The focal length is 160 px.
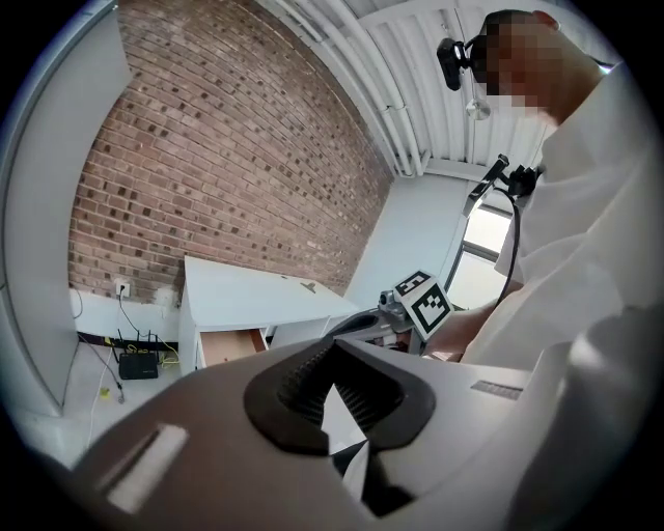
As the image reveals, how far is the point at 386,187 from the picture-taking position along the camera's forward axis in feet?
6.977

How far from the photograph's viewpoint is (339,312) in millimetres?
1104

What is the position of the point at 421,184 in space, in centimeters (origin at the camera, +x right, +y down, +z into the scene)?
(133.7, -118.1, 199.9)

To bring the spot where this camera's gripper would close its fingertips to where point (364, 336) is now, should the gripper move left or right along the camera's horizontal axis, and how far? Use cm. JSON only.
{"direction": "right", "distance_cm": 3.8}

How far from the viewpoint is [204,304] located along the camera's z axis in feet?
1.565

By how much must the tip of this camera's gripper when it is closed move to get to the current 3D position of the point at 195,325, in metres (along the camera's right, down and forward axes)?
(-0.455, 0.150, 0.289)

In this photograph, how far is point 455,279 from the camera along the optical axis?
181.3 cm

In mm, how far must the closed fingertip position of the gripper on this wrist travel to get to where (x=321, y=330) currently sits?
1115

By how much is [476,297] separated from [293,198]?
248.2 cm

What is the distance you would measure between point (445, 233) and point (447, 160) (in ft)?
3.597

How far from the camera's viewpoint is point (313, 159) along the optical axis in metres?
1.151

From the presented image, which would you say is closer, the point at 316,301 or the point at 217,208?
the point at 217,208

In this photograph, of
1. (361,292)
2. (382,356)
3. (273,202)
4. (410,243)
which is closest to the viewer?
(382,356)

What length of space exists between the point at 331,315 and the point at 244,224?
858mm

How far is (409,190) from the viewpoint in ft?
6.863

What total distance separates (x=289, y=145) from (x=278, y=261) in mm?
917

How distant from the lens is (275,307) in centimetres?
75.1

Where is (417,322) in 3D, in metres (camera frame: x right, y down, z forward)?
(0.113, 0.077, 0.184)

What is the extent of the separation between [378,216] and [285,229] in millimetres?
1517

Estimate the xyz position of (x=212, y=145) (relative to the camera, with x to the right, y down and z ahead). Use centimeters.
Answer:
(-68.3, -67.3, 63.6)

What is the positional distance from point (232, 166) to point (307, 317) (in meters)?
1.006

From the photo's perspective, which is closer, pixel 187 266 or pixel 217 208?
pixel 187 266

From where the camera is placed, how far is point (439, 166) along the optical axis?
1.737 meters

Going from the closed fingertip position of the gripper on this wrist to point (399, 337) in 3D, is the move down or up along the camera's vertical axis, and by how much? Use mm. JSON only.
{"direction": "down", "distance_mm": 51}

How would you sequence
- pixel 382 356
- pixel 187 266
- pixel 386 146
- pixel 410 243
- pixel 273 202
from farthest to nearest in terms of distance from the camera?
pixel 410 243 > pixel 386 146 > pixel 273 202 > pixel 187 266 > pixel 382 356

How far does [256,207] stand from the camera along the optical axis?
3.256 feet
